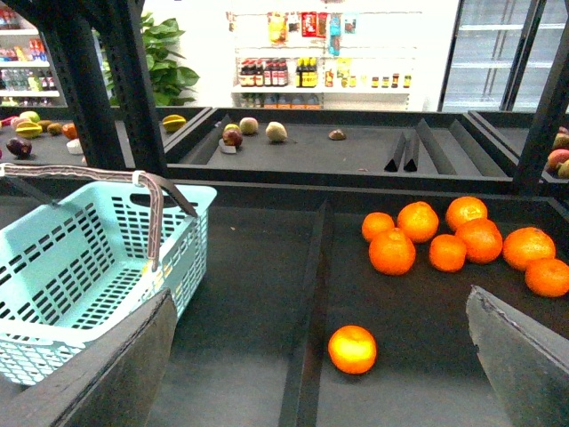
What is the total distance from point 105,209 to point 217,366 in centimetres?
39.8

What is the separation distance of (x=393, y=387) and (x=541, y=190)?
721 millimetres

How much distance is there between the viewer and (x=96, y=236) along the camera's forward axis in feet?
2.373

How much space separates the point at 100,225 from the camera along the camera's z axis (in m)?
0.735

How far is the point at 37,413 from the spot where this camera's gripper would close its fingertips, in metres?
0.065

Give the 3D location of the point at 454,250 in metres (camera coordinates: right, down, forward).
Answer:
(0.346, 0.067, 0.719)

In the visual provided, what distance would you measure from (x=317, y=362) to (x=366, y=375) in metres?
0.078

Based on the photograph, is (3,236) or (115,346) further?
(3,236)

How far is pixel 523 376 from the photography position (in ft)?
0.260

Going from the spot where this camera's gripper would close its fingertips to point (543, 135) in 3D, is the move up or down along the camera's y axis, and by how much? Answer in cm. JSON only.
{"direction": "up", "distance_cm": 21.7}

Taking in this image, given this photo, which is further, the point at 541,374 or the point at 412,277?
the point at 412,277

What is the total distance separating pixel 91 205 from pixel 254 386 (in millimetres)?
480

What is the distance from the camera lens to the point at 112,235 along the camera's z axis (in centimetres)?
75.9

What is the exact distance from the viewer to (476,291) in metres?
0.097

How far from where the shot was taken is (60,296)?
25.60 inches

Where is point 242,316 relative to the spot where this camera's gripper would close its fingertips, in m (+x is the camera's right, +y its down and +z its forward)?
(-0.086, 0.159, 0.552)

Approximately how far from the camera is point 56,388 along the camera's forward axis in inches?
2.51

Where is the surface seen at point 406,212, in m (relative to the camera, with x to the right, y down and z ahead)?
(0.288, -0.013, 0.835)

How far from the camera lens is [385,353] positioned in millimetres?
575

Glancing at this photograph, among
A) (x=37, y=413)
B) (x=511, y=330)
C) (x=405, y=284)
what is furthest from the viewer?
(x=405, y=284)

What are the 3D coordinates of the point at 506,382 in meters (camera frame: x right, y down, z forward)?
(0.052, 0.039, 0.082)

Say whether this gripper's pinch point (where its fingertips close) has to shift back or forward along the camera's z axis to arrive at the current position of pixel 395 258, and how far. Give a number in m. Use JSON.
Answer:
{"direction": "forward", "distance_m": 0.608}

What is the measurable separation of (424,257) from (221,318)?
45.9cm

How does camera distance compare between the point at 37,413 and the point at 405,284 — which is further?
the point at 405,284

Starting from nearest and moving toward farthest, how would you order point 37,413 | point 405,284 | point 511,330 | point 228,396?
point 37,413
point 511,330
point 228,396
point 405,284

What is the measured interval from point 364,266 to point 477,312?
69.1 centimetres

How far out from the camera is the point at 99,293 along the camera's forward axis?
703 millimetres
